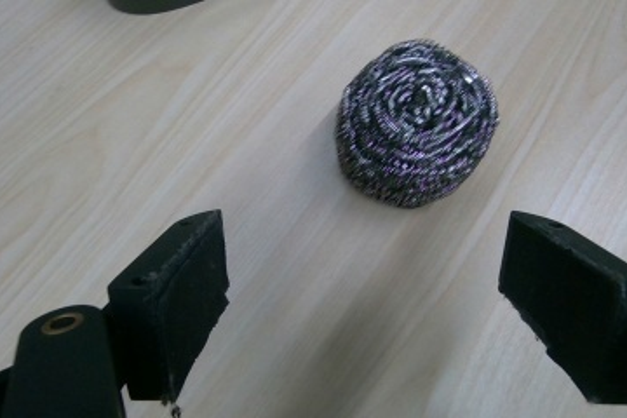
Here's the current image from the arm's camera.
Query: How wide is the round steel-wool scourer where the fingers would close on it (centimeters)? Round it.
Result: 6
